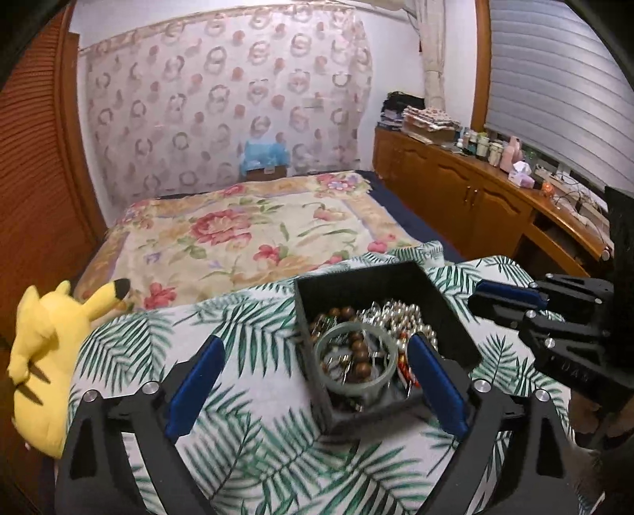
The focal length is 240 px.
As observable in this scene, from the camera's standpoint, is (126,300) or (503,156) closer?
(126,300)

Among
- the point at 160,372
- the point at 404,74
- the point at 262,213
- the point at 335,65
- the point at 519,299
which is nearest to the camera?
the point at 519,299

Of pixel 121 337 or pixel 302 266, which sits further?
pixel 302 266

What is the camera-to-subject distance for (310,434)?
6.45 inches

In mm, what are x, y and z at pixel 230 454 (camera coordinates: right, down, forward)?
(-69, 148, 144)

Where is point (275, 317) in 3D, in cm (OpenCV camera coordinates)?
(-4.4, 5.0, 25.3)

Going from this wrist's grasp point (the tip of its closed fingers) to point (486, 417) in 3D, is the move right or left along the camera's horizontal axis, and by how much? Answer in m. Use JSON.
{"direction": "right", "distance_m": 0.051}

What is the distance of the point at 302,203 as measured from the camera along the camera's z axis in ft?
3.571

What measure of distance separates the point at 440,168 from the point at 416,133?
364 millimetres

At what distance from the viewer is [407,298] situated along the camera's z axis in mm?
254

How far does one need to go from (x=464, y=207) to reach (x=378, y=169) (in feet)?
3.357

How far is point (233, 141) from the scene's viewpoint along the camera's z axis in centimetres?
162.0

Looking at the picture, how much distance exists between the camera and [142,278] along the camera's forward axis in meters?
0.666

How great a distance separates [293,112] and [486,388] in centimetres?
201.5

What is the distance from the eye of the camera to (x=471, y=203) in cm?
116.3

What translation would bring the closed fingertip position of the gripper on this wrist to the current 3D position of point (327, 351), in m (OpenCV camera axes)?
(0.009, 0.037, 0.076)

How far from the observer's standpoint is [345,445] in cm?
15.6

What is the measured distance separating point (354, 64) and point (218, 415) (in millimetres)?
2200

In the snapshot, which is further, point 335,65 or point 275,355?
point 335,65

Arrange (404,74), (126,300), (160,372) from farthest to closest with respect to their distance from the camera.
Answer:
1. (404,74)
2. (126,300)
3. (160,372)

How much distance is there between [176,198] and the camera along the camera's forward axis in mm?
1120

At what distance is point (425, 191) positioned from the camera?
5.004ft

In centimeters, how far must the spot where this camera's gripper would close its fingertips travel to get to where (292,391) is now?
9.6

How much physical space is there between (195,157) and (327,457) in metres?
1.995

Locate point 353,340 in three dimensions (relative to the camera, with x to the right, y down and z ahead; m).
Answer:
(0.033, 0.064, 0.212)

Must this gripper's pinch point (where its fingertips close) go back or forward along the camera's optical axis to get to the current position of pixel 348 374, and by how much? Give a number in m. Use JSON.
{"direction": "forward", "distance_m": 0.052}

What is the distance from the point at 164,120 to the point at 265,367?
6.388ft
